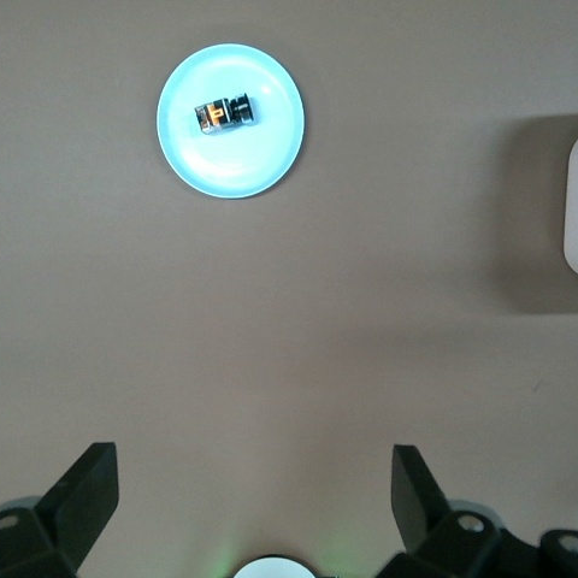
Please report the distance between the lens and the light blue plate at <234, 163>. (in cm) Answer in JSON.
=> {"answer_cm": 60.3}
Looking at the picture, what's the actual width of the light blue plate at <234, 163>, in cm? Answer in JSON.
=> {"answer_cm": 18.6}
